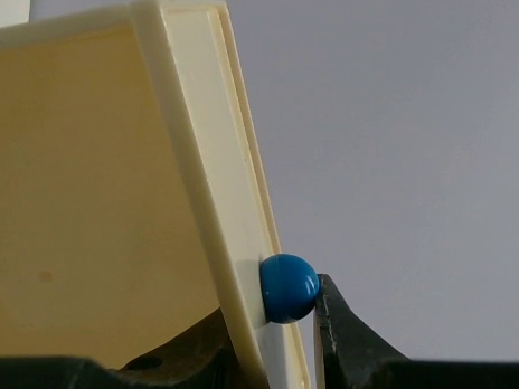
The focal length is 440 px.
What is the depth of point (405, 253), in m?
0.590
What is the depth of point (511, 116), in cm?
55.2
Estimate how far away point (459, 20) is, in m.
0.509
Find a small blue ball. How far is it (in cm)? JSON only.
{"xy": [290, 280], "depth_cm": 11.9}
